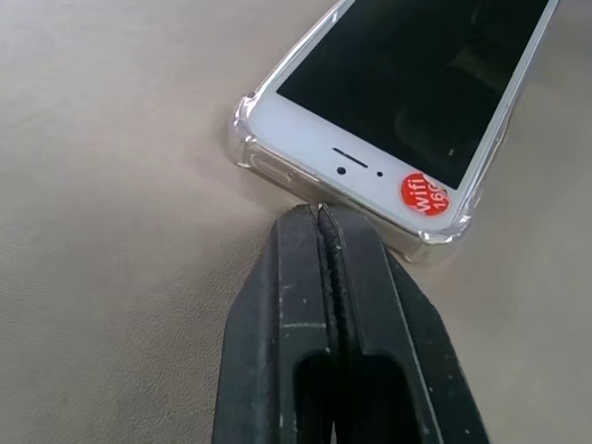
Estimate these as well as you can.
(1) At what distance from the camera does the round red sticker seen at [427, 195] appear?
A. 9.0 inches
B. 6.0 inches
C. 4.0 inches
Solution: C
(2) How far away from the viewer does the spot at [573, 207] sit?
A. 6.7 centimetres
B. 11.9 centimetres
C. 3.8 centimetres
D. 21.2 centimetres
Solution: B
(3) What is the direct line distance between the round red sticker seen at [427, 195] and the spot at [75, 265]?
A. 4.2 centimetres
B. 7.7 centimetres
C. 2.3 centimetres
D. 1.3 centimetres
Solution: B
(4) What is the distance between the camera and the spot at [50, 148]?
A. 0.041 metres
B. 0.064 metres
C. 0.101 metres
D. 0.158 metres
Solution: C
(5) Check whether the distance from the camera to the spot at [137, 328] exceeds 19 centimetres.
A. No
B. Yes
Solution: A
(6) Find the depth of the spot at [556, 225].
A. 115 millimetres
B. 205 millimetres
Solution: A
